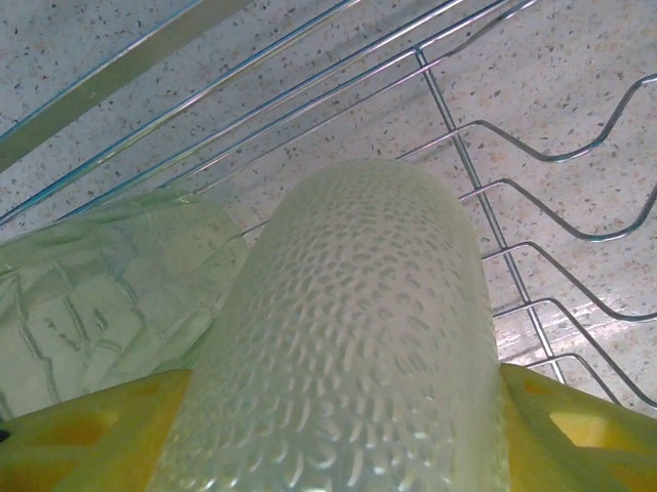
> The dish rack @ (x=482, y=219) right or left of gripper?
right
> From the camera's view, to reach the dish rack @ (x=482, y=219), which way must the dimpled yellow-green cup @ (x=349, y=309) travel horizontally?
right
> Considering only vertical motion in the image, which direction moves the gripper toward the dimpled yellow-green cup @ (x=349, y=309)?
up
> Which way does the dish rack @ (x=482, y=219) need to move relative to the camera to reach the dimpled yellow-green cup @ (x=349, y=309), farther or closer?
closer
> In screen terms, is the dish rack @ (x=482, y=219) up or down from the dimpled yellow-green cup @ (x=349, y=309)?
up
